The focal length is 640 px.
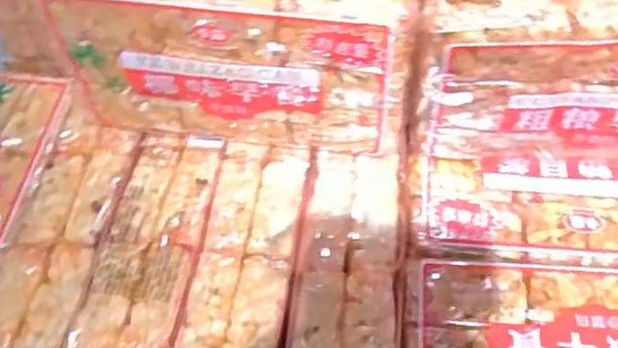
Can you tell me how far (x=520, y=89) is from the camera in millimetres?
386

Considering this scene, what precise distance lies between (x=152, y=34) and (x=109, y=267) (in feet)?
0.498

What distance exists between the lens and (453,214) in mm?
440

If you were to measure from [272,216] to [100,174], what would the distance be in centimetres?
12.9

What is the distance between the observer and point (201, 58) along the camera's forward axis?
0.397 m

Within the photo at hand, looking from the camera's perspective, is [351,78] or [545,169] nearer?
[351,78]

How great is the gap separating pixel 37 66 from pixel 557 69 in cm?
41.2

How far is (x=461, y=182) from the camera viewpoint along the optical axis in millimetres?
457

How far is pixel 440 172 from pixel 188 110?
0.616 ft

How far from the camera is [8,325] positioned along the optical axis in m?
0.402

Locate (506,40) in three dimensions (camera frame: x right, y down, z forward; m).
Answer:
(0.111, -0.075, 0.353)

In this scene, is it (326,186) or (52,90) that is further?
(52,90)

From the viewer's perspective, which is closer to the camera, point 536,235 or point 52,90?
point 536,235

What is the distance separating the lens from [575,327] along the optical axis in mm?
384

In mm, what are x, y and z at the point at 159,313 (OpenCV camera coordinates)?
(-93, 86, 397)

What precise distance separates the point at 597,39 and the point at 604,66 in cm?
3.1

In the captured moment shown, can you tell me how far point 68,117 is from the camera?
494 mm

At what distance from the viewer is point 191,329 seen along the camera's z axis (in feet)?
1.294

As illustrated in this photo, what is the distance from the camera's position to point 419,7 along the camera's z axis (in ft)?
1.214

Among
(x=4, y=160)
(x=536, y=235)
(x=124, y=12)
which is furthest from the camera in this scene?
(x=4, y=160)

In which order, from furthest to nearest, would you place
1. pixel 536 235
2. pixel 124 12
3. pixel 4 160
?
pixel 4 160 > pixel 536 235 > pixel 124 12

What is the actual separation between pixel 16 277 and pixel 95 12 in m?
0.180

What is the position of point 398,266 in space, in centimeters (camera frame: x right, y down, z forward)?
(5.9, 6.1, 41.9)
